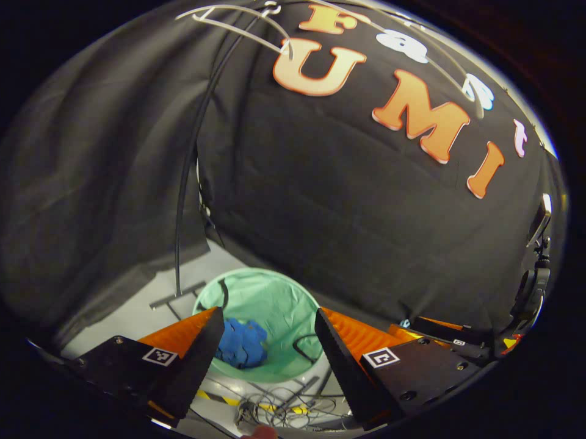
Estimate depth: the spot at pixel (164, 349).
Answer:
6.4 centimetres
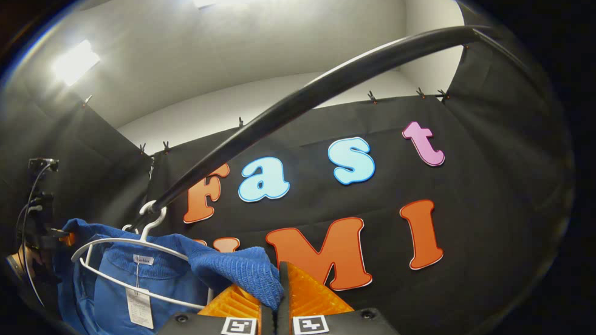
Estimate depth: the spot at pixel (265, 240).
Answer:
65.6 centimetres
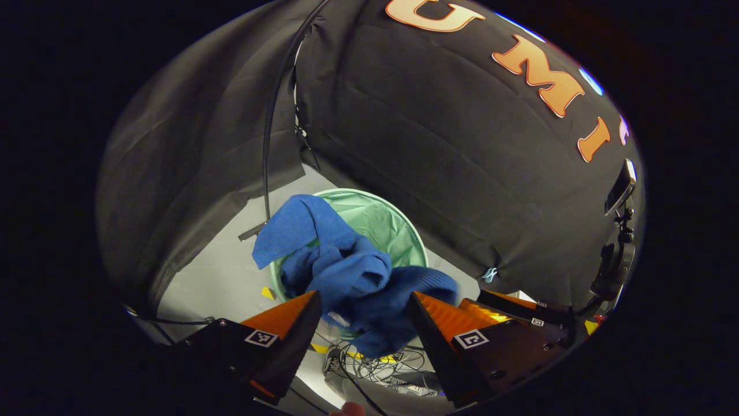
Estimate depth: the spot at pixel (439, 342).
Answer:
7.4 centimetres
